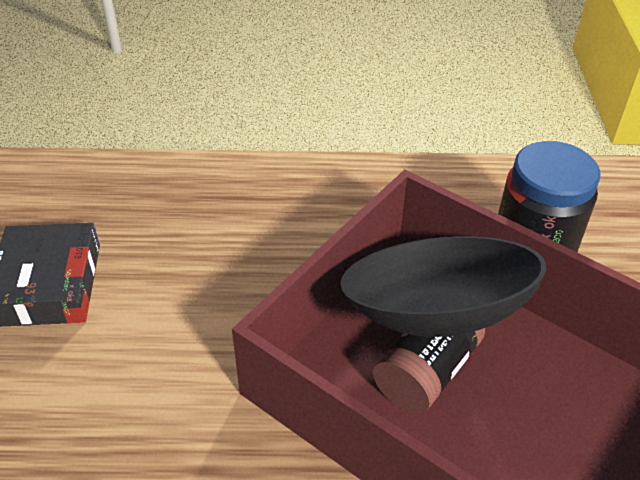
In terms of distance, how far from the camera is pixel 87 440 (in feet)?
1.674

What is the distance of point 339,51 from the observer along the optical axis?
6.829 ft

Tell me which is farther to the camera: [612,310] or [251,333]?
[612,310]

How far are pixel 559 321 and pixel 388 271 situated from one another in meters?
0.139

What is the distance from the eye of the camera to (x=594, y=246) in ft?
2.104

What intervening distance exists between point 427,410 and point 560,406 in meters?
0.093

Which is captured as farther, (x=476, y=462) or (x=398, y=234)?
(x=398, y=234)

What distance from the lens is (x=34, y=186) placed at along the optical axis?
0.688 metres

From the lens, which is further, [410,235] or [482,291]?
[410,235]

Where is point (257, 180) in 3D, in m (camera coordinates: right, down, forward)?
(-0.057, -0.055, 0.697)

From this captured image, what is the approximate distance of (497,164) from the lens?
0.716m

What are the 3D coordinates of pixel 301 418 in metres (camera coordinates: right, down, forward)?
(-0.012, 0.117, 0.495)

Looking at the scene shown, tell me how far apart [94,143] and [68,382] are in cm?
134.0

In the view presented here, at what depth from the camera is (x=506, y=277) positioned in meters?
0.525

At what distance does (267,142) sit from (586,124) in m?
0.783

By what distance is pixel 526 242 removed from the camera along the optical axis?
0.548 meters

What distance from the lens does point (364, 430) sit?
448mm
